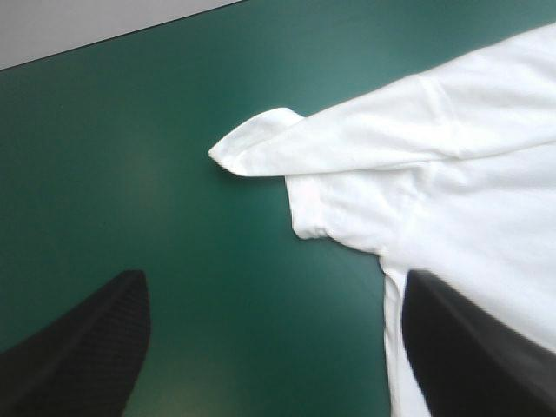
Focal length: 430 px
Question: If a right-to-left scan line sweeps across the photo, does it pass the gripper before or after the sleeve @ (485, 103)?
Answer: After

Question: Which way does the T-shirt @ (427, 173) travel if it's shoved inward, toward the photo's middle, left or right?
Answer: Left

